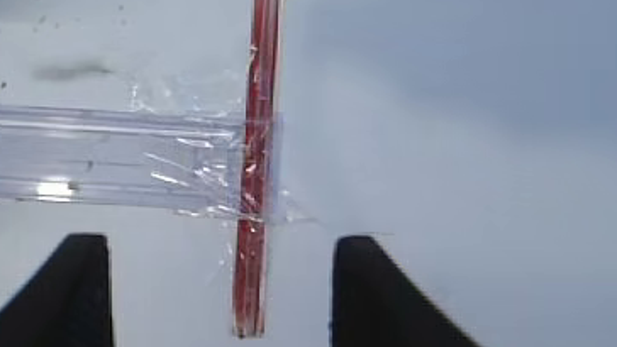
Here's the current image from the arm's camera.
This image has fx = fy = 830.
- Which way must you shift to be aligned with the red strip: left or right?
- For the red strip, it's right.
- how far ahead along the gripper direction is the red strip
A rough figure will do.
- Around 17 cm to go.
